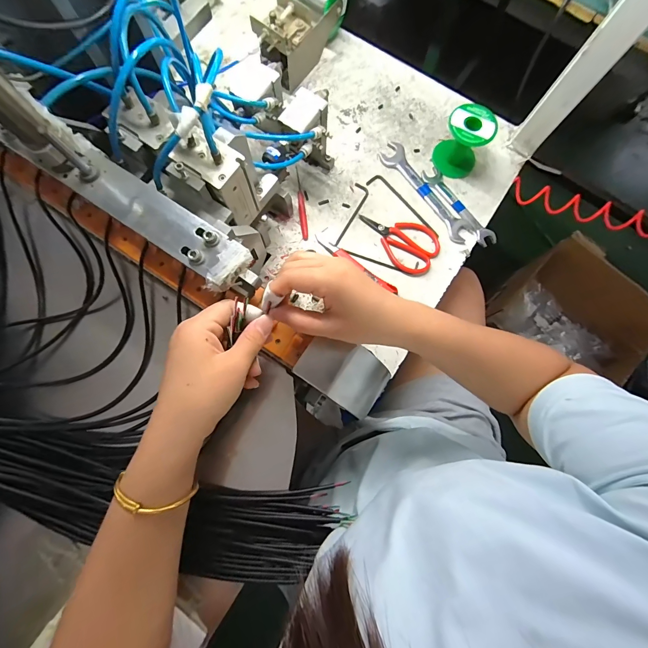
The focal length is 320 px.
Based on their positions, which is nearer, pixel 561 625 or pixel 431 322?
pixel 561 625

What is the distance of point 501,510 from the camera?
20.5cm

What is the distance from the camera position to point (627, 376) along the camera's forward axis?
1.05 m

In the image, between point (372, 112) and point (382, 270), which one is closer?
point (382, 270)

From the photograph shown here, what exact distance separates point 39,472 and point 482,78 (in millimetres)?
1605

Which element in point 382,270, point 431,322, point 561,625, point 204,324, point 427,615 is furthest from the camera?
point 382,270

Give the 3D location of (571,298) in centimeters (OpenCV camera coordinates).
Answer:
(80.5, -8.3, 103.6)

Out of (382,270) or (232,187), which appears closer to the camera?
(232,187)

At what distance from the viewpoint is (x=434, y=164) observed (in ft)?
1.71

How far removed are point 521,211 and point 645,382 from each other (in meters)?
0.71

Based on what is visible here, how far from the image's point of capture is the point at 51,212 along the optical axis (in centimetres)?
35.7

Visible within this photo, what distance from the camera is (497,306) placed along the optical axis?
101.1 cm

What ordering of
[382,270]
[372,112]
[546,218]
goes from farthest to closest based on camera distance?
[546,218]
[372,112]
[382,270]

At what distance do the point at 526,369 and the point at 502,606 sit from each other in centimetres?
21.0

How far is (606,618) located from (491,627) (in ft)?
0.17

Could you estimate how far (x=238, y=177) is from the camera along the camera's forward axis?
0.32 metres

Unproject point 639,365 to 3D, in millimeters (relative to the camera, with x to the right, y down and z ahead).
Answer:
(1012, 132, 1022)

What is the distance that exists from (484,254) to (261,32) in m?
0.79

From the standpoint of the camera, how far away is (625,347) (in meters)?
1.01

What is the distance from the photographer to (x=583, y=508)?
18.6 cm

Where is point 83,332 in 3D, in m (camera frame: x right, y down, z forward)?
(-0.257, 0.009, 0.341)

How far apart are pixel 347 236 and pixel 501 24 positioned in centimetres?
110.8

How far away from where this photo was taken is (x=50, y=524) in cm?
29.8
